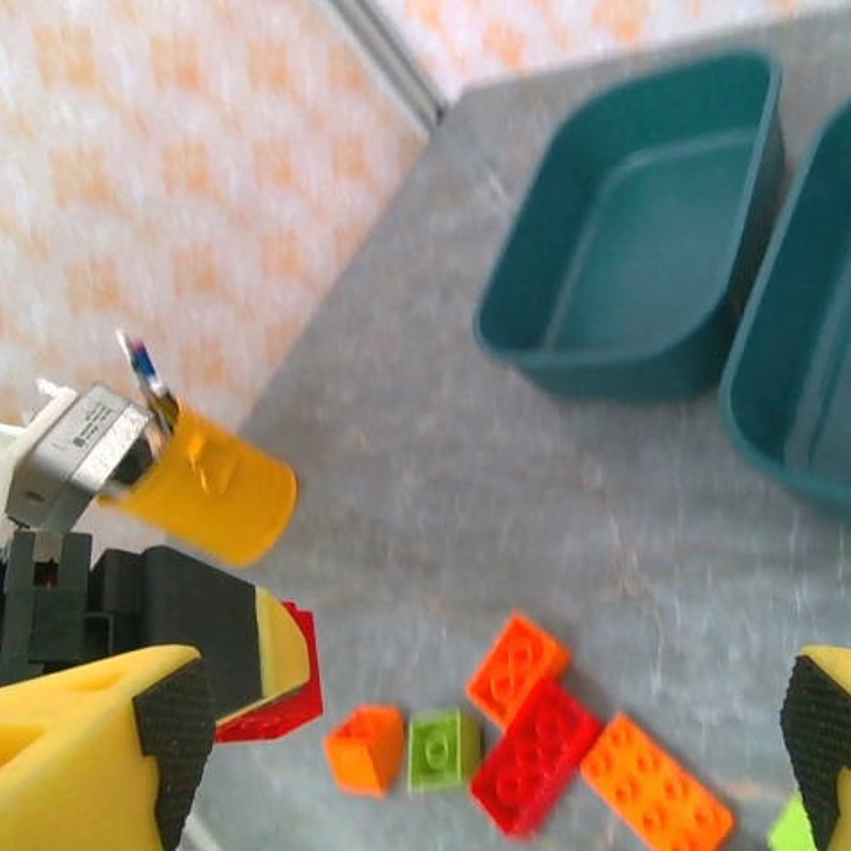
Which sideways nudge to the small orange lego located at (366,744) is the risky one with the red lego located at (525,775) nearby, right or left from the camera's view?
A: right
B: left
A
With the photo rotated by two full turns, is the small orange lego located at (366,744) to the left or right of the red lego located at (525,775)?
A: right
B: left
B
